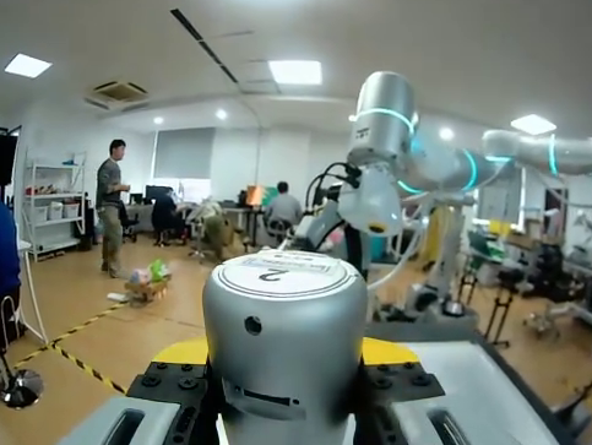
1. What depth does the camera see pixel [117, 54] at? No need to be exact.
1.9 metres or so.
2. Find the distance between pixel [120, 300] and the camera. No need to be exact.
It's 2.0 metres away.
3. Depth-wise, which is further back, pixel [364, 44] or pixel [245, 341]?
Pixel [364, 44] sits farther back.
